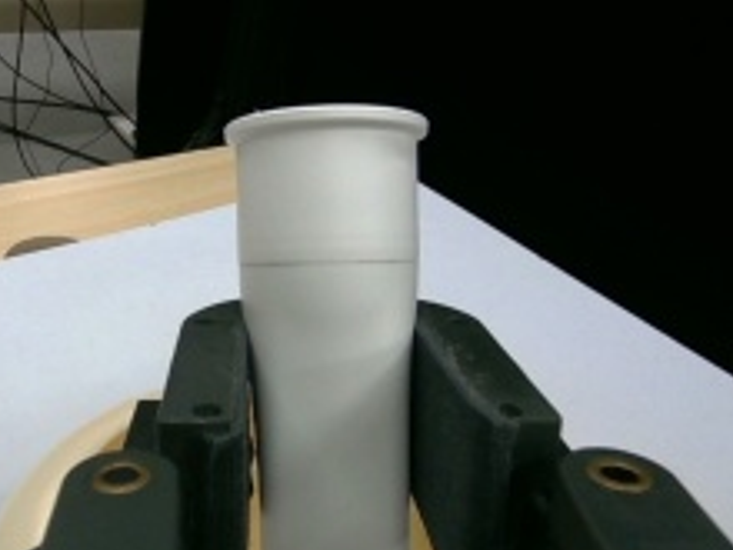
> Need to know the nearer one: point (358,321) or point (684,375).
Point (358,321).
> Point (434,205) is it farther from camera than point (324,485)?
Yes.
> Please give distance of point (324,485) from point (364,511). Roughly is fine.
6 mm.
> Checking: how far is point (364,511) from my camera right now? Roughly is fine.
87 mm.
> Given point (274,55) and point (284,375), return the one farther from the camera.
Point (274,55).
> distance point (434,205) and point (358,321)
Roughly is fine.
410 mm.
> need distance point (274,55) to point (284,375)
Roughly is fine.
1275 mm.
